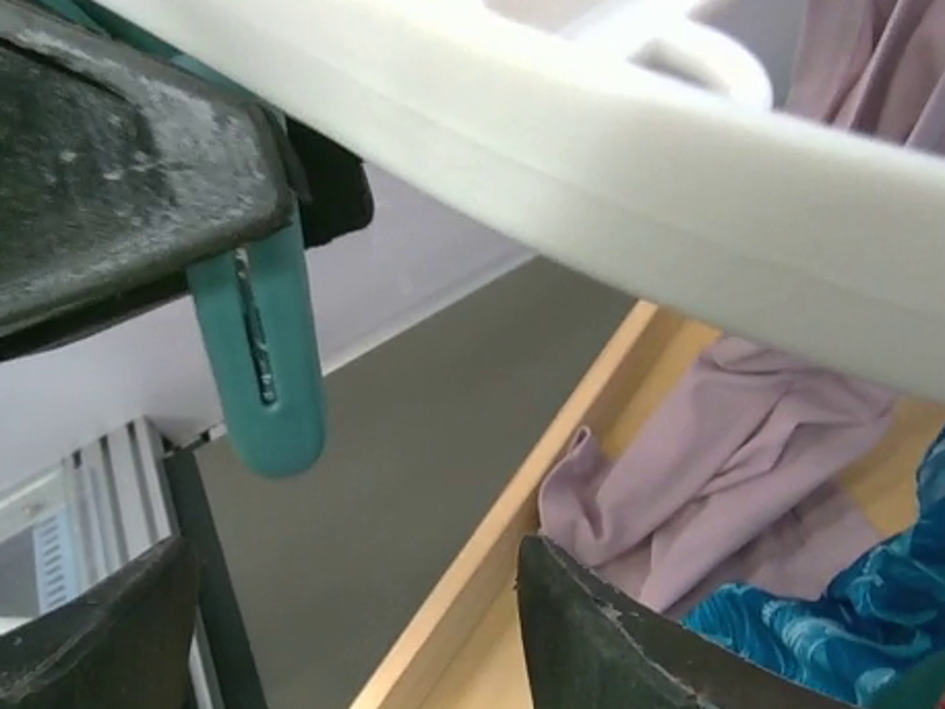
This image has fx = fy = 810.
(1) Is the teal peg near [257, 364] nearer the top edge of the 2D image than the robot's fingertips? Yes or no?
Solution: Yes.
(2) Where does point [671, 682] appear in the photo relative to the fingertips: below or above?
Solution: Below.
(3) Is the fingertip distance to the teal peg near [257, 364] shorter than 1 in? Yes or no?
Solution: No.
